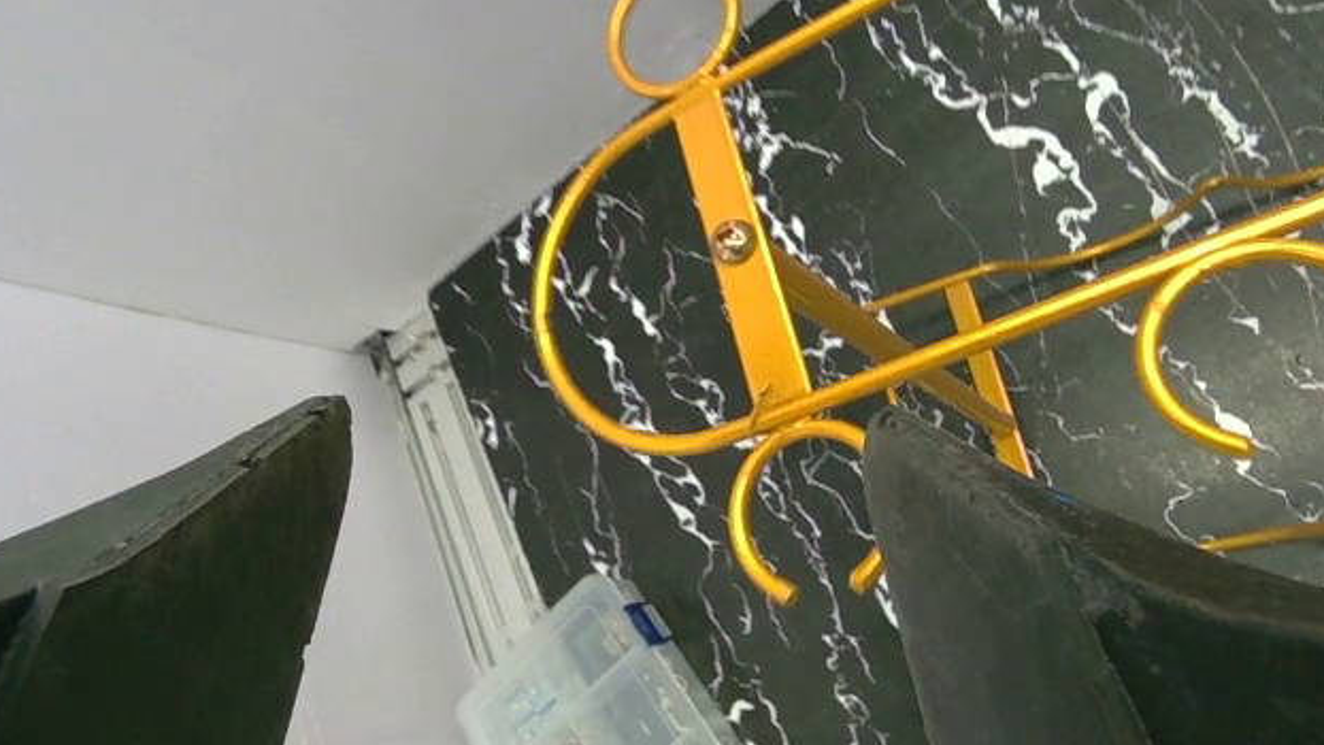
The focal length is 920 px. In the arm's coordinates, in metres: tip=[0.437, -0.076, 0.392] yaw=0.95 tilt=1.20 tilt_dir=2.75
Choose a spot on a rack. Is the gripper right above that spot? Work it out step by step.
Rack: at (775, 290)
Where the gripper would land: (997, 513)
Gap right in the image ~ 0.015 m, ignoring height (the point only appears left of the landing spot because of the viewpoint)
Gap up in the image ~ 0.031 m
Image right, in the arm's axes = (cos(yaw), sin(yaw)) = (cos(0.95), sin(0.95)) = (0.582, 0.813)
Image up, in the arm's axes = (-sin(yaw), cos(yaw)) = (-0.813, 0.582)
Move = gap right * image right + gap up * image up = 0.015 * (0.582, 0.813) + 0.031 * (-0.813, 0.582) = (-0.016, 0.030) m
Target = tip + move = (0.437, -0.076) + (-0.016, 0.030) = (0.421, -0.046) m
Distance to move = sqrt((-0.016)**2 + 0.030**2) = 0.034 m
Lined up (within 0.02 m)? 0.034 >= 0.02, so no
